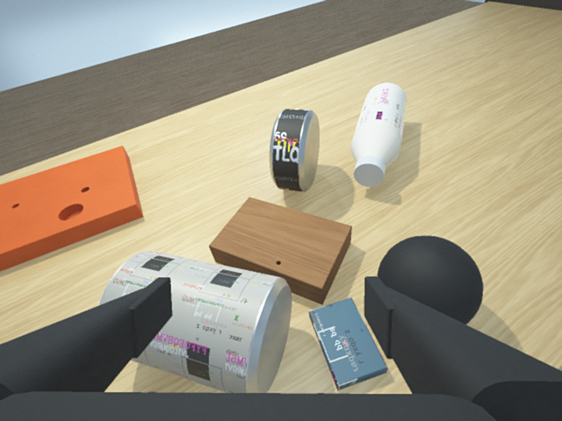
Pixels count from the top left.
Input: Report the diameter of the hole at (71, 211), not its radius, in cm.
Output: 2.6
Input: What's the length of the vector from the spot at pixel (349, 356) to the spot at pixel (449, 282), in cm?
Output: 8.1
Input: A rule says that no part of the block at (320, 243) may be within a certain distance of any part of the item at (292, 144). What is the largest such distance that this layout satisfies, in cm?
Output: 2.3
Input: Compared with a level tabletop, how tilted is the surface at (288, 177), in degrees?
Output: 86
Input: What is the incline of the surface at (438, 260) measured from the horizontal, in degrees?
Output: 8
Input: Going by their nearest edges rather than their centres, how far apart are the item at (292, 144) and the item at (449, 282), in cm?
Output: 11.2
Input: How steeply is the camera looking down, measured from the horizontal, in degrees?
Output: 44
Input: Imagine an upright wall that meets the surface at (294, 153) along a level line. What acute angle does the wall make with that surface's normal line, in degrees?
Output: 59
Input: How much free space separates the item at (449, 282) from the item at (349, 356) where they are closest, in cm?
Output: 1.9
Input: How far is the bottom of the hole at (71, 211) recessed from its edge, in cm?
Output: 1.1
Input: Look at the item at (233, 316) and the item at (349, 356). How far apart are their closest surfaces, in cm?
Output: 1.6
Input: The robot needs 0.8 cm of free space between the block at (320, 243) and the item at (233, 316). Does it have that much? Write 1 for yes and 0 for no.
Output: 1
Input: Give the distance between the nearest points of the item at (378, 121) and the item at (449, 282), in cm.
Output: 9.4
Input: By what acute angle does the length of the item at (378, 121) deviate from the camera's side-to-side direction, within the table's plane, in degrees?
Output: 71
